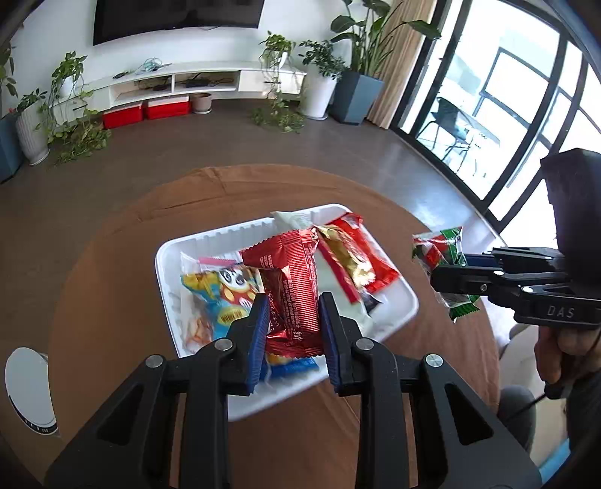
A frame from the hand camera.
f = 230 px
- Tell me the depth offset from the red snack packet located at [291, 278] to the filled white tray located at [165, 278]. Report lengths in metres.
- 0.139 m more distance.
- how far is the brown worktop located at [113, 301] from the filled white tray located at [165, 278] in real life
Report lengths in metres.
- Best guess: 0.089 m.
- camera to the point at [178, 90] distance pls
Report lengths in metres.
- It's 1.363 m away.
- The brown worktop located at [113, 301] and the point at [204, 203]: which of them is farther from the lens?
- The more distant is the point at [204, 203].
